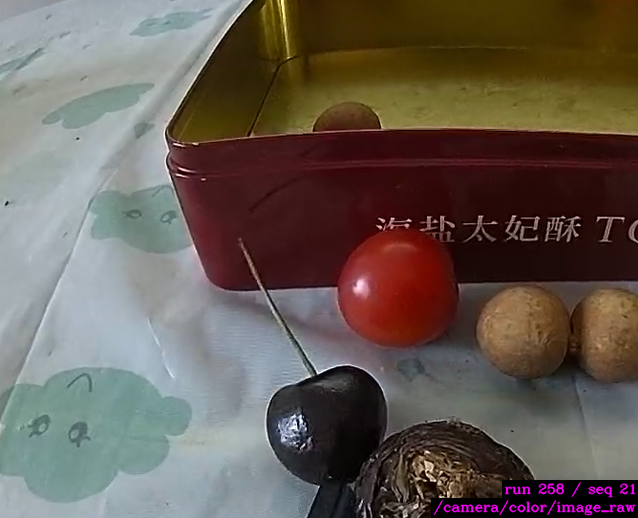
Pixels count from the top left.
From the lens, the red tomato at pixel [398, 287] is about 141 millimetres away.
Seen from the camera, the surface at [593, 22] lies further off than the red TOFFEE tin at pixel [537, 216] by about 119 millimetres.
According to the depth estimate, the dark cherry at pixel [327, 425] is 117 millimetres from the camera.
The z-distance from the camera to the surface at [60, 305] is 191 millimetres.
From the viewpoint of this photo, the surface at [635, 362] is 125 millimetres away.
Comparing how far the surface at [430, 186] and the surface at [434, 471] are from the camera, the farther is the surface at [430, 186].
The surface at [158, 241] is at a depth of 207 millimetres.
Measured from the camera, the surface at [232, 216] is 163 millimetres away.
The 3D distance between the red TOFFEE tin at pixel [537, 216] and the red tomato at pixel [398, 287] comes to 44 millimetres.
